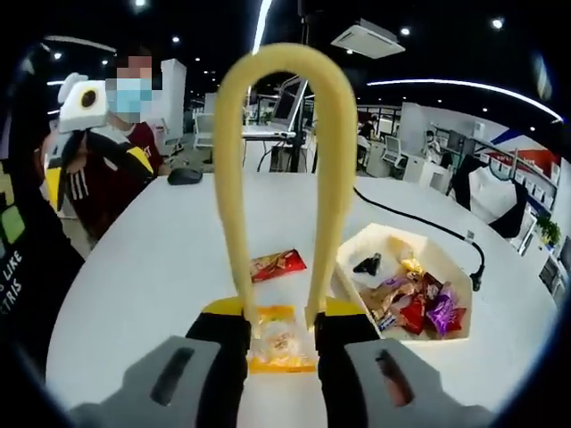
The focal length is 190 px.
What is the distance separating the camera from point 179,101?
11.830 ft

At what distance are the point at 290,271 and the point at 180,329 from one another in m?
0.132

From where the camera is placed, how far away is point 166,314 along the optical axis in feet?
0.438

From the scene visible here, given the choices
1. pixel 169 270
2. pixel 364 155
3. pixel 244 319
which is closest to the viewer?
pixel 244 319

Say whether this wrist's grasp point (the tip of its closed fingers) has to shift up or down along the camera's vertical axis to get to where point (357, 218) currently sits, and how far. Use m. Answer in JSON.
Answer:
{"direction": "up", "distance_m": 0.043}

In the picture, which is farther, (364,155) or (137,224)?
(364,155)

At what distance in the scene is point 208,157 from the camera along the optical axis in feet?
11.996

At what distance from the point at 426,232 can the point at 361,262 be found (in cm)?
24.5

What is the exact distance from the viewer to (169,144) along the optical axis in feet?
10.377

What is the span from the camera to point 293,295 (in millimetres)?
180

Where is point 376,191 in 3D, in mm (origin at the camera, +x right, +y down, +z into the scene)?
(282, -65, 520)

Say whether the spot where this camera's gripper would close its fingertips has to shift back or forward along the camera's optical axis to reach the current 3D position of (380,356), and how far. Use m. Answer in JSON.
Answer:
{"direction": "back", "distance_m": 0.084}

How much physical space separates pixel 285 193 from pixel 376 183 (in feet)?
1.250

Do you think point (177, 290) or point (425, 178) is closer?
point (177, 290)

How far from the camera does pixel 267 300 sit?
17.1 cm

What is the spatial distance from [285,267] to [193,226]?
0.164 m

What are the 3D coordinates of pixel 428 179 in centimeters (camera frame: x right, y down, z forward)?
(250.7, -57.0, 249.0)

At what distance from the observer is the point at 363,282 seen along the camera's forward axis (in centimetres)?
18.3

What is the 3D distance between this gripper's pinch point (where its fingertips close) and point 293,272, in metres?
0.080

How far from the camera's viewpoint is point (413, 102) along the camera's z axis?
12.644 ft

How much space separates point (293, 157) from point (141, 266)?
71.4cm

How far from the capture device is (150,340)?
0.104m

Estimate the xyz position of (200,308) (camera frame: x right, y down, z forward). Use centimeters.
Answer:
(-8.0, 9.2, 15.1)

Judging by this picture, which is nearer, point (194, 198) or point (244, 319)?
point (244, 319)

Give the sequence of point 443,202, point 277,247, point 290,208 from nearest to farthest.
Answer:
point 277,247, point 290,208, point 443,202

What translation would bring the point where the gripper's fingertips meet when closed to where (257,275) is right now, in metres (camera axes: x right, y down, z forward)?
(-0.039, 0.011, 0.062)

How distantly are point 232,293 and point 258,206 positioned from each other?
202 mm
